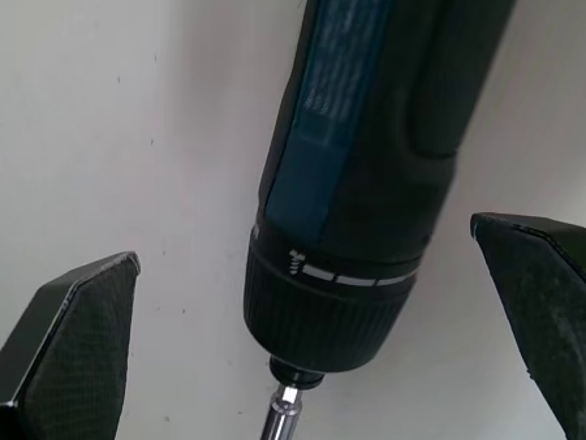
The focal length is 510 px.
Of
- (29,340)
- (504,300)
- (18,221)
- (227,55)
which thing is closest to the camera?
(29,340)

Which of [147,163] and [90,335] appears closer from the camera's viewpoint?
[90,335]

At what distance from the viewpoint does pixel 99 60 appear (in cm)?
14.9

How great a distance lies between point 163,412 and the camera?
0.629ft

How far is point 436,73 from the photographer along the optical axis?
8.4 cm

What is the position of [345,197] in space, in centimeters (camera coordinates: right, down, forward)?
(1.0, -0.4, 9.3)

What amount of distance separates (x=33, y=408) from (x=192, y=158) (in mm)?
99

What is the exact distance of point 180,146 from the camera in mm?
150

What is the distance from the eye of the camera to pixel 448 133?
9.0 cm

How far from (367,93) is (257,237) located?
0.04 metres

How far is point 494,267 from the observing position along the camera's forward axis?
103 mm

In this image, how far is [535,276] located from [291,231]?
0.144ft

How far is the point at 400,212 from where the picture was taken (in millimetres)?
95

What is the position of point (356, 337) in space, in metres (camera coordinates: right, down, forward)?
(0.014, 0.026, 0.112)

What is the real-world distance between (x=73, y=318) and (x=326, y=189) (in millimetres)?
48

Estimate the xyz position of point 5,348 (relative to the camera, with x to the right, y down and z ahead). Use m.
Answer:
(-0.038, 0.017, 0.065)

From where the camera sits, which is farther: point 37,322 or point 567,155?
point 567,155

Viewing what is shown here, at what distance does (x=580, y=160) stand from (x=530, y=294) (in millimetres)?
42

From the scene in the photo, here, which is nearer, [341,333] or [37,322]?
[37,322]

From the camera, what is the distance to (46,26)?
0.15 meters

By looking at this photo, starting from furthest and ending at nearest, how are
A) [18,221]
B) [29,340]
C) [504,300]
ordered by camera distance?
[18,221]
[504,300]
[29,340]

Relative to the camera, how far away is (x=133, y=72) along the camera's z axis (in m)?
0.15
